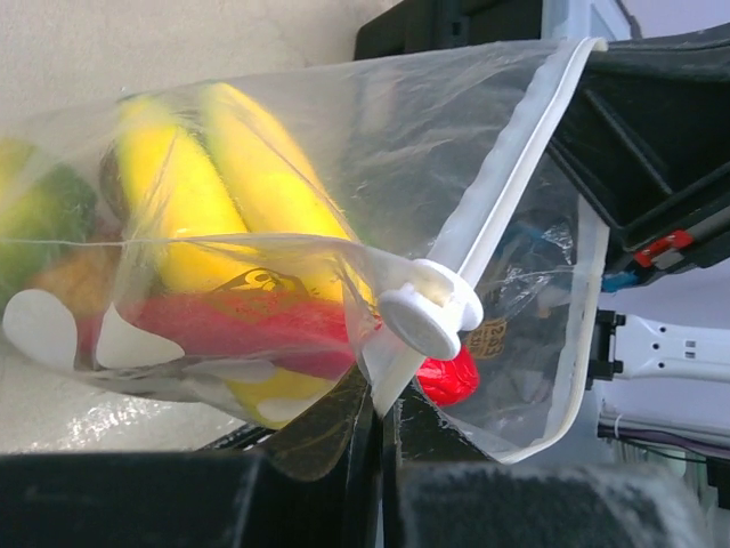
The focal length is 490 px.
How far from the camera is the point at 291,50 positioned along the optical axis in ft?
1.341

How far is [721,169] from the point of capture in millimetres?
151

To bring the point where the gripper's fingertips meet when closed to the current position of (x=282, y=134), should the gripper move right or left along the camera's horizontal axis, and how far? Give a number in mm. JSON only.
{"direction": "left", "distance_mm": 36}

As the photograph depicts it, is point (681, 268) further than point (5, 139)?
No

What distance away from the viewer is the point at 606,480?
3.1 centimetres

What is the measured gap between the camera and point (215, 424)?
35.6cm

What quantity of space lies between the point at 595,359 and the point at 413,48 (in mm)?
336

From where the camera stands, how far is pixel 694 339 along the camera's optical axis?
43.8cm

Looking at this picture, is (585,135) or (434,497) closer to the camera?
(434,497)

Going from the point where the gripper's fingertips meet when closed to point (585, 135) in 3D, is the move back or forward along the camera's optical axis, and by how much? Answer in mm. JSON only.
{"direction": "forward", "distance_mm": 28}

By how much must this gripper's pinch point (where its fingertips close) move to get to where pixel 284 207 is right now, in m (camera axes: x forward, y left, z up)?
(0.007, 0.031, 0.046)

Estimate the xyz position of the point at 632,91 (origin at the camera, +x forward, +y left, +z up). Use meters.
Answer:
(0.160, -0.092, 0.063)

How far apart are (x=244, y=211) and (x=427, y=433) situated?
102mm

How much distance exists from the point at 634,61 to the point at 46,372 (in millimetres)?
325

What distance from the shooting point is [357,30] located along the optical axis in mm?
459

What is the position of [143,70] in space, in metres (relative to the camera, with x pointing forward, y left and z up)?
(0.330, 0.142, 0.131)

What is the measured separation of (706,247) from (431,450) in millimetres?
143

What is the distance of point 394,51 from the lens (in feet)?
1.343

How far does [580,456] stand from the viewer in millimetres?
744

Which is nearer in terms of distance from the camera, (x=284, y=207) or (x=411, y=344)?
(x=411, y=344)

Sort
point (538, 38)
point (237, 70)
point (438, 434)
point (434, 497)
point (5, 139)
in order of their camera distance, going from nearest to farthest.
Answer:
point (434, 497) < point (438, 434) < point (5, 139) < point (538, 38) < point (237, 70)

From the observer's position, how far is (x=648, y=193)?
17.3 centimetres

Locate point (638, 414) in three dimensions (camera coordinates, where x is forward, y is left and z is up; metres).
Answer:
(0.768, -0.450, -0.232)

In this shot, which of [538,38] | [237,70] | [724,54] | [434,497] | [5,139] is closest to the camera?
[434,497]

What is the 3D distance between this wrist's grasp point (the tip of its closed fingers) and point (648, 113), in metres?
0.123

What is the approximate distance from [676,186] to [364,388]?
13.8 cm

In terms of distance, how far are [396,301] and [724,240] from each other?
13.1cm
